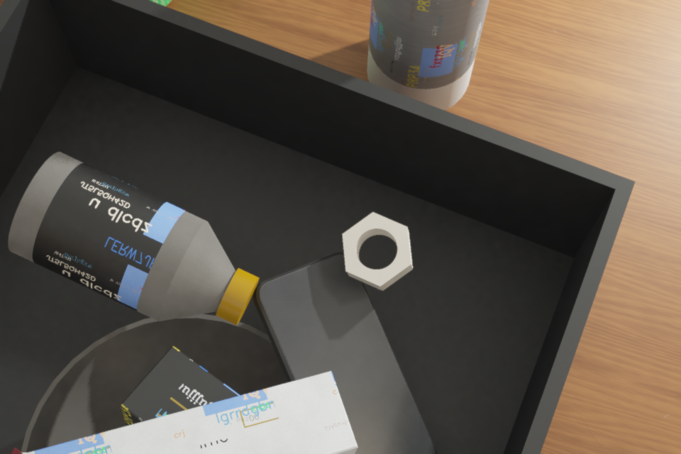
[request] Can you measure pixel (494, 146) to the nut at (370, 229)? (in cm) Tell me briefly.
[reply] Just about 8.9 cm.
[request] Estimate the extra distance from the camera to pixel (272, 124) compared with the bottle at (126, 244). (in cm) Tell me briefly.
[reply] Close to 15.9 cm.
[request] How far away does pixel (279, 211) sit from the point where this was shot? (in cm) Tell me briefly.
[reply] About 76.3 cm.
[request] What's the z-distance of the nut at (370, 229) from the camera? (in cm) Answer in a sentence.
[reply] The camera is 64.9 cm from the nut at (370, 229).
